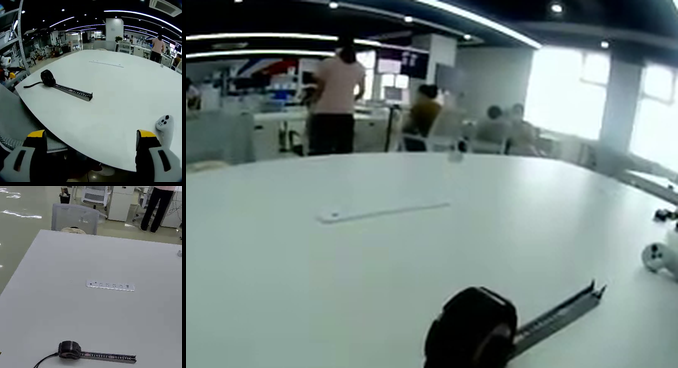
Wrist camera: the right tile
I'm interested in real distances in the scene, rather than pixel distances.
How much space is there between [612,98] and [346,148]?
4.22m

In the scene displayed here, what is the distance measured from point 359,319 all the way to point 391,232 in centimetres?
25.6

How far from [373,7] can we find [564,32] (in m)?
3.20

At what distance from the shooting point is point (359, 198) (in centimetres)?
76.8

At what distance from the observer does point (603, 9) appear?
428.2 centimetres

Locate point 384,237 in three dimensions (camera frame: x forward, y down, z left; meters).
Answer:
(0.569, 0.087, 0.077)

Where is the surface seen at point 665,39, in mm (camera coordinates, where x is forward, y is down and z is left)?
(4072, -2406, -3300)

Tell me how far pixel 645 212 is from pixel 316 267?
3.997 ft

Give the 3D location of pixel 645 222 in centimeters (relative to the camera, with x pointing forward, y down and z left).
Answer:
(102.5, 8.4, -70.7)

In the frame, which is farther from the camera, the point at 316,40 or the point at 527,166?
the point at 316,40

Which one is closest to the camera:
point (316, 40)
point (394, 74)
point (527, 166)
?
point (527, 166)

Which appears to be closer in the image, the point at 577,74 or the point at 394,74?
the point at 394,74

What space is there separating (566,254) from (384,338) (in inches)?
16.36

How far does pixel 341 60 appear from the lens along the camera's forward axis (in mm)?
3061

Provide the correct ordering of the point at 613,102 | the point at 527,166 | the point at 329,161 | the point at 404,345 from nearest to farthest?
the point at 404,345 → the point at 329,161 → the point at 527,166 → the point at 613,102

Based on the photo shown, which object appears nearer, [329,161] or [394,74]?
[329,161]

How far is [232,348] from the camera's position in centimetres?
27.0

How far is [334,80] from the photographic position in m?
3.09

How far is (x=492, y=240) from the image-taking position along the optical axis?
61.9cm

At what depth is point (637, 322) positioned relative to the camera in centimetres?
41.1

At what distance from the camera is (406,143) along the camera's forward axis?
3.50m

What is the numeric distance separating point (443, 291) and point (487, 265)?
0.379 ft

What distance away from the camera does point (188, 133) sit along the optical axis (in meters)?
1.03
